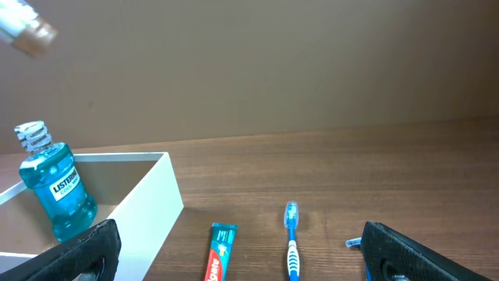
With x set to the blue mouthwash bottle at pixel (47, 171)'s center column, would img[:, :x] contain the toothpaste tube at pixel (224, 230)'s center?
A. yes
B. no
B.
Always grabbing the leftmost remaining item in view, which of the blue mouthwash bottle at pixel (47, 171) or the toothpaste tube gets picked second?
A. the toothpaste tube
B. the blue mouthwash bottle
A.
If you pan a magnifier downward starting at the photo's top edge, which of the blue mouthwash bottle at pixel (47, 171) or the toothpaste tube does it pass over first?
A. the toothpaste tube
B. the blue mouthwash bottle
B.
